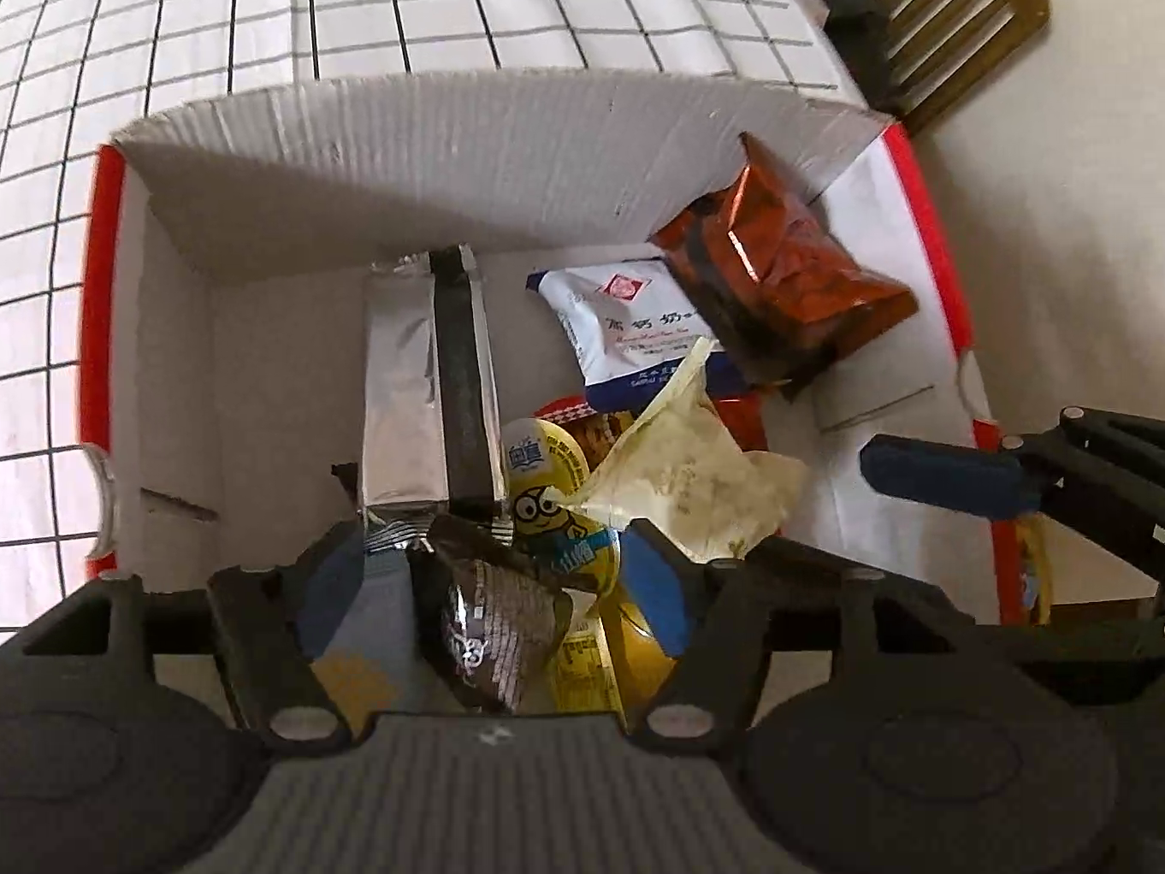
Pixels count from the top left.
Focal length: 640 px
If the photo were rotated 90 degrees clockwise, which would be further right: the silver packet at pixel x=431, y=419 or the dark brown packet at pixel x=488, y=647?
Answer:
the silver packet
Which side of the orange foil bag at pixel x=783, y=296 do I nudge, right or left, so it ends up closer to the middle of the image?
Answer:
right
